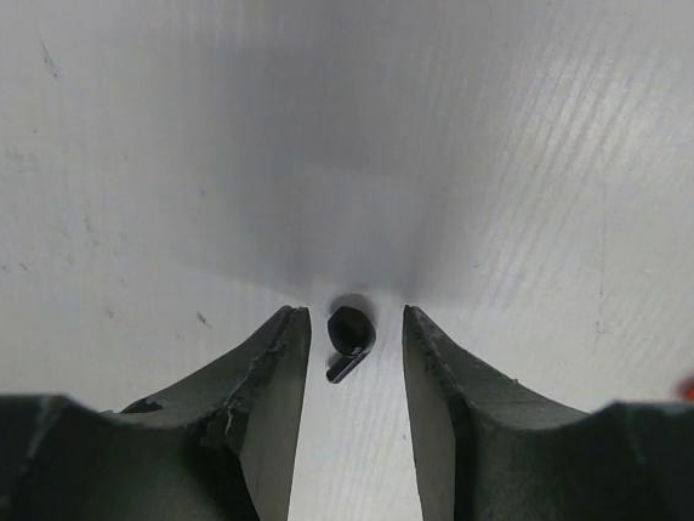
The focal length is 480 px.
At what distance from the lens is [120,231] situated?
156 mm

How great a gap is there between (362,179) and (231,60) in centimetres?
4.8

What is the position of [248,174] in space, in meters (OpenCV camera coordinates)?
(-0.029, -0.026, 0.141)

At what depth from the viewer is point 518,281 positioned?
0.482ft

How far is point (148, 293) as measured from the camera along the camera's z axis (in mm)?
167

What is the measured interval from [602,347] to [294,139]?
0.119 meters

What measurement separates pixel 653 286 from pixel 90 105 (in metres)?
0.175

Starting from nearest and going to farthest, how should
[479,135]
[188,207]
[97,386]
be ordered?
[479,135]
[188,207]
[97,386]

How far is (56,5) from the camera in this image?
0.410 feet

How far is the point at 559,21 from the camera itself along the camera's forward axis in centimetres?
11.2

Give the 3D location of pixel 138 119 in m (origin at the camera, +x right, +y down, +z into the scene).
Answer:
(-0.060, -0.041, 0.137)

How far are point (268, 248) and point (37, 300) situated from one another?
94 mm

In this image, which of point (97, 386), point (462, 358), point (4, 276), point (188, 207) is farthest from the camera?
point (97, 386)

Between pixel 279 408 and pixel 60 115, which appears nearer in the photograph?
pixel 279 408

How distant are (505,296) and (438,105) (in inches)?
2.51

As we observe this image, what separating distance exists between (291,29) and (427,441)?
103mm

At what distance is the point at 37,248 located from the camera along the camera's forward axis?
0.164 m

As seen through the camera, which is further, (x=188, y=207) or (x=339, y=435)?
(x=339, y=435)

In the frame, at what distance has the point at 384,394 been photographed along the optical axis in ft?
0.578

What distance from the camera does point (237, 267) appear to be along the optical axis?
0.516 feet

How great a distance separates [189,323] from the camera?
171mm

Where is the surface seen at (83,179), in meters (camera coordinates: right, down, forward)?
(-0.083, -0.025, 0.149)

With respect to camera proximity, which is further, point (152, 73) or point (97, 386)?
point (97, 386)
